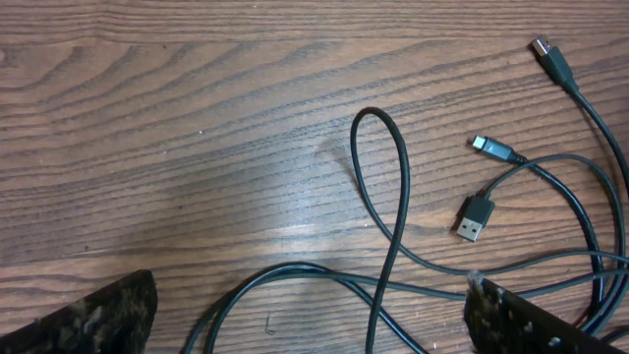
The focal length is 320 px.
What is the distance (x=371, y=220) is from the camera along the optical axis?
0.202m

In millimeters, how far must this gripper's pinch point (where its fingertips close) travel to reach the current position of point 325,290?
102

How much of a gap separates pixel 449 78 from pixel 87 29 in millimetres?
233

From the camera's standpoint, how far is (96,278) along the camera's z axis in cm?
17.1

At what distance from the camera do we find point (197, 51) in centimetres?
19.6

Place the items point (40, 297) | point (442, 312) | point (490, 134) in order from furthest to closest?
point (490, 134), point (442, 312), point (40, 297)

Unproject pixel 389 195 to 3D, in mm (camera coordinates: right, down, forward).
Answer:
(48, 11, 206)

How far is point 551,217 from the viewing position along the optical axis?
22.5cm

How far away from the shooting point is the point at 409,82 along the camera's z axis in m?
0.218

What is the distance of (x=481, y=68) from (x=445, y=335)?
18.6 cm

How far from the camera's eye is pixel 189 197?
0.607 feet

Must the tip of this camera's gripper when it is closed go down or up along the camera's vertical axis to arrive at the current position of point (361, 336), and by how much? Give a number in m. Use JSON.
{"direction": "down", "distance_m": 0.062}

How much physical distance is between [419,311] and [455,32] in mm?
195

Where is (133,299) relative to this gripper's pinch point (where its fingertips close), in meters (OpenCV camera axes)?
(-0.047, -0.002, -0.012)

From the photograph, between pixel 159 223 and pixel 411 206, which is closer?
pixel 159 223

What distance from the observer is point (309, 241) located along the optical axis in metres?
0.193

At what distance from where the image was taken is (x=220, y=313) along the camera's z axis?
17.7 cm

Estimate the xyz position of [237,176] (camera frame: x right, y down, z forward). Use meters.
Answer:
(-0.047, -0.001, 0.191)

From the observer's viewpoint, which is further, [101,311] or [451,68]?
[451,68]

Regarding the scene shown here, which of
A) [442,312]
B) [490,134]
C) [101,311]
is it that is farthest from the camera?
[490,134]

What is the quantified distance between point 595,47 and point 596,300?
7.58 inches

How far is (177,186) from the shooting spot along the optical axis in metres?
0.184

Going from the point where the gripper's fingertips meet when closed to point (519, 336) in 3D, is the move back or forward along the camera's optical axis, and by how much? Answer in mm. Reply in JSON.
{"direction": "back", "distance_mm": 23}

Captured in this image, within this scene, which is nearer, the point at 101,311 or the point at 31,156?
the point at 101,311

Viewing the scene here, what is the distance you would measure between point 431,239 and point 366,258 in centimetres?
4.6

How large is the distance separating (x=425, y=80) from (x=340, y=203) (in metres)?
0.105

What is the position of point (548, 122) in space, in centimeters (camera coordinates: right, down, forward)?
(17.3, -4.1, 23.4)
